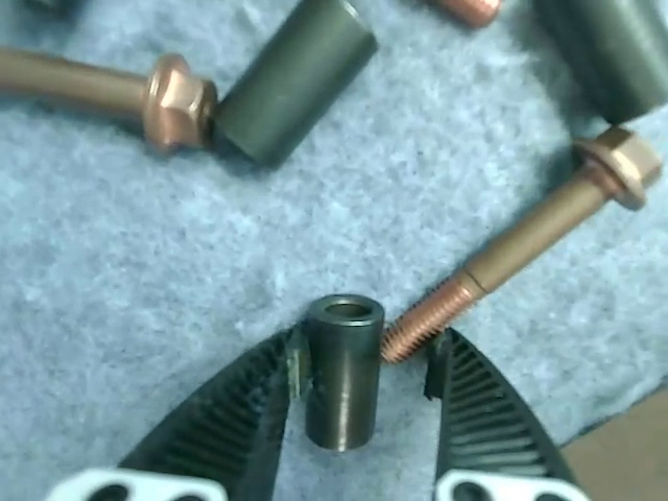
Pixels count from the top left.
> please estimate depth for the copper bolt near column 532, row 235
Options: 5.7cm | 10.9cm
10.9cm
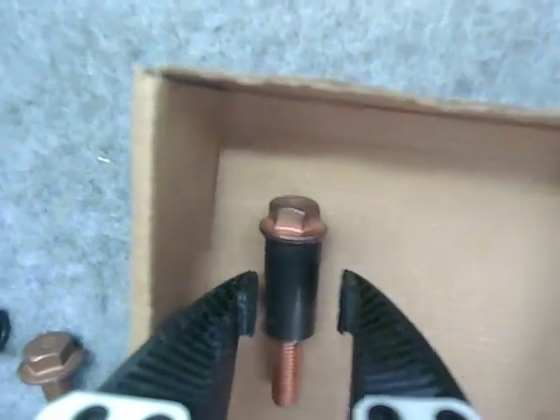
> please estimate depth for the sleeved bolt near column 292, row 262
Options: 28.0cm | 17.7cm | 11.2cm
11.2cm
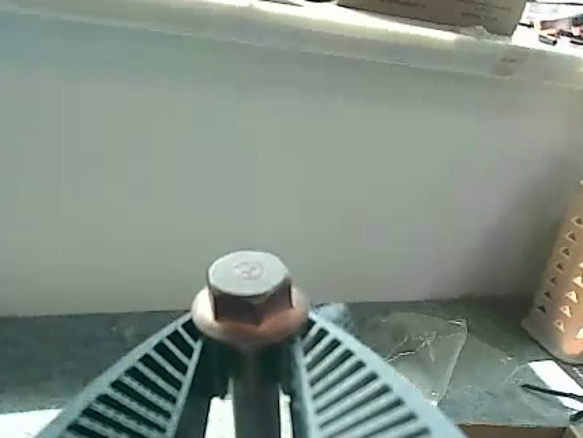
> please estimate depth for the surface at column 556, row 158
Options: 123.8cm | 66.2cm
66.2cm
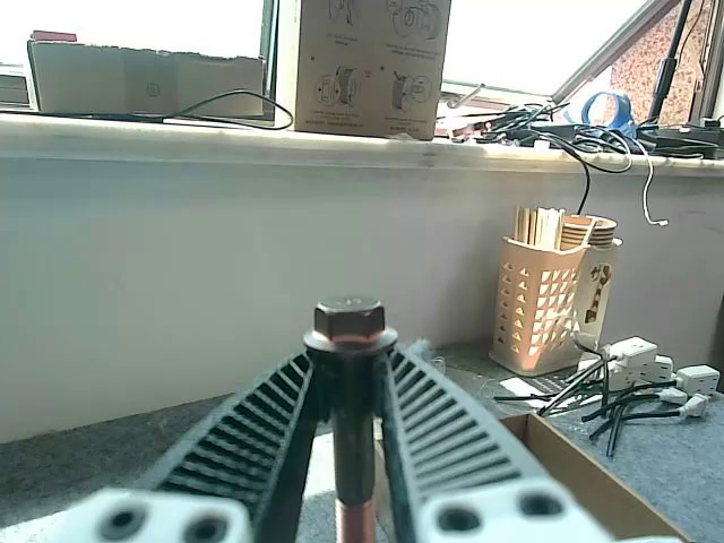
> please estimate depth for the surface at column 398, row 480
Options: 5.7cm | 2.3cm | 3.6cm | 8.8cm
8.8cm
